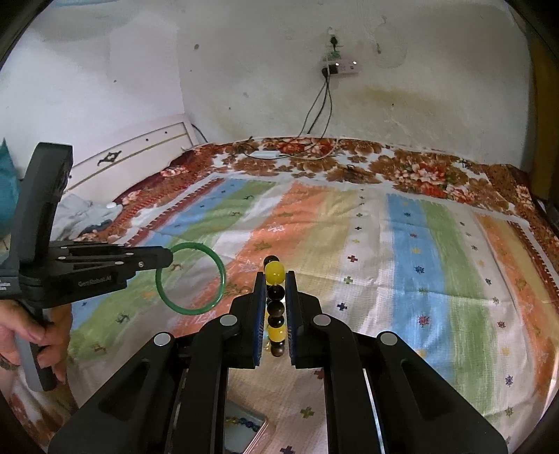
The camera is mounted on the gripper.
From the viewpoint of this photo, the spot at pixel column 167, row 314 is 308 mm away.
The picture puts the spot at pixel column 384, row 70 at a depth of 683 mm.
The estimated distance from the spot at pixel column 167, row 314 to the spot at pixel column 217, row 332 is 311 mm.
